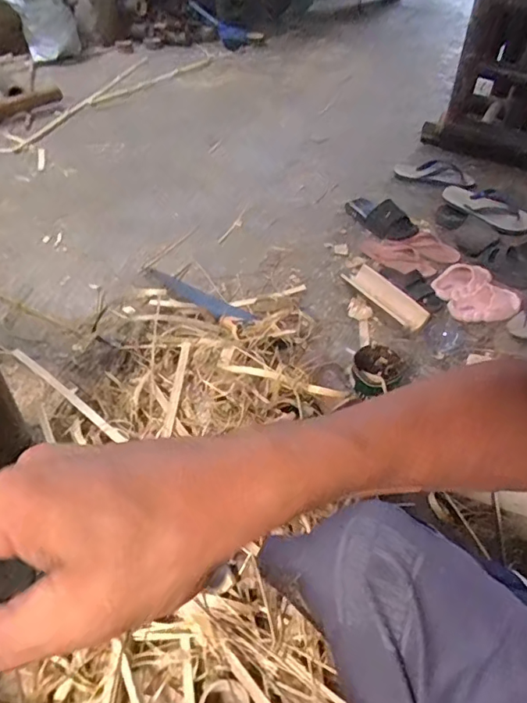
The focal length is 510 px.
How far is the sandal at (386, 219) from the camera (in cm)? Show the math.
Edges: (359, 198), (405, 239)
Real size ≈ 18.4 cm
Apparent size = √((405 − 359)² + (239 − 198)²) = 62 px
Distance = focal length × real size ÷ apparent size = 510 × 18.4 ÷ 62 = 151.4 cm
